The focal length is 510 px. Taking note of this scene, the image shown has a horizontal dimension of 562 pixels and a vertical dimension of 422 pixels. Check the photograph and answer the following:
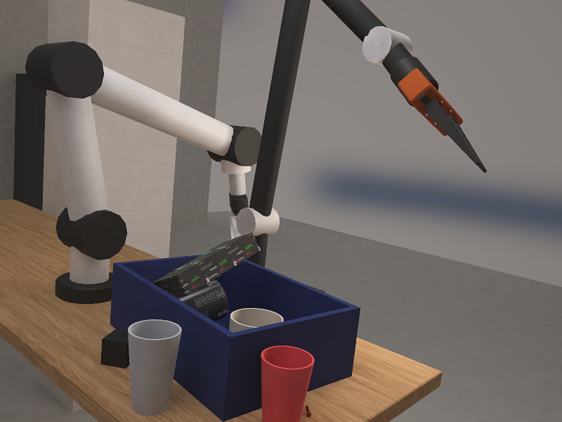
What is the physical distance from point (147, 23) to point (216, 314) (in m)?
1.394

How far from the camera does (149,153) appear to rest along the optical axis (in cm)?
199.5

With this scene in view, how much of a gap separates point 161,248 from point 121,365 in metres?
1.342

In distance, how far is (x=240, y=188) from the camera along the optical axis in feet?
4.520

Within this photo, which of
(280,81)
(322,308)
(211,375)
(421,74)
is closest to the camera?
(211,375)

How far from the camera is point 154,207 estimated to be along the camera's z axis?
2.059m

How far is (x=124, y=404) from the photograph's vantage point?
70.5 centimetres

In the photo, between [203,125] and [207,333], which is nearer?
[207,333]

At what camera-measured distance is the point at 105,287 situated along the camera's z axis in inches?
42.19

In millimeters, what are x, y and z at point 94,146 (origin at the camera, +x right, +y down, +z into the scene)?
(-376, -130, 1031)

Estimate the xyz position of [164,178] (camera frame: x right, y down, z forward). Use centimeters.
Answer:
(-47.1, -13.2, 206.9)

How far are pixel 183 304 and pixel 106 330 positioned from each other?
256 millimetres

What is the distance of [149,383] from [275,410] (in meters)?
0.168

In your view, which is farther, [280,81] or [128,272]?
[280,81]

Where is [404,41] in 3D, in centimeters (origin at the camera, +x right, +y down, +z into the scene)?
(22.6, -31.0, 93.7)

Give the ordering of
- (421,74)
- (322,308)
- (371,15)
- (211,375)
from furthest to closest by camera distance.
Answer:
(371,15) > (322,308) > (421,74) > (211,375)

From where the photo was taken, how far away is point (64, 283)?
1.067m

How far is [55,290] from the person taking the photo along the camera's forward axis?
3.532ft

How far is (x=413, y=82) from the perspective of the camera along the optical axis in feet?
2.646

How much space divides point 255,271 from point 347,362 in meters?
0.279

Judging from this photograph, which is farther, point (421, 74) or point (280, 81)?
point (280, 81)

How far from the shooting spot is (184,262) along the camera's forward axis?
1037 mm

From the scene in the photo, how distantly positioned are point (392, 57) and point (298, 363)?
55.2cm
